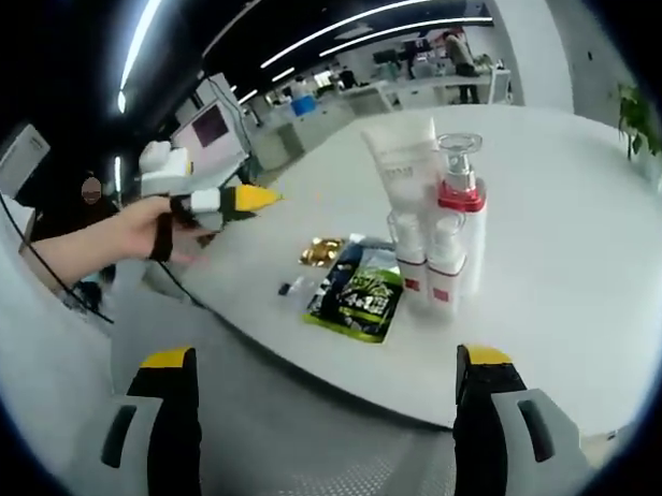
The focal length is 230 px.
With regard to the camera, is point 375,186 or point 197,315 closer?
point 197,315

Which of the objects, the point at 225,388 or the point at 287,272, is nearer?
the point at 225,388

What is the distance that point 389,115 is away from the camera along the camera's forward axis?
0.991 m

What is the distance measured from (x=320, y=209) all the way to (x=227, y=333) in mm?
313

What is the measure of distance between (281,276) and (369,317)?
0.585ft

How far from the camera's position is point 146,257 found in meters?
0.211

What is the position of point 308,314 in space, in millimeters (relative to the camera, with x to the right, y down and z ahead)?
(-29, 86, 288)

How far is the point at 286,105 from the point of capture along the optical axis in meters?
2.779

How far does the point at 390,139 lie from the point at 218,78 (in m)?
5.373

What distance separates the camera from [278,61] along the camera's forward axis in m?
3.904

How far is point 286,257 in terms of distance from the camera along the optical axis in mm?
407

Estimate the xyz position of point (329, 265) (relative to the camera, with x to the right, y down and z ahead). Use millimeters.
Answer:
(-2, 27, 345)

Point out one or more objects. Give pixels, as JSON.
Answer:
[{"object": "counter", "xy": [564, 207]}]

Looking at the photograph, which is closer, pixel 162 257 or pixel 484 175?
pixel 162 257

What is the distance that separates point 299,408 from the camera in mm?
197

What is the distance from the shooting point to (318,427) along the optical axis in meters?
0.174

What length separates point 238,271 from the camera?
440mm

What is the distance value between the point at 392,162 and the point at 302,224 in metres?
0.321
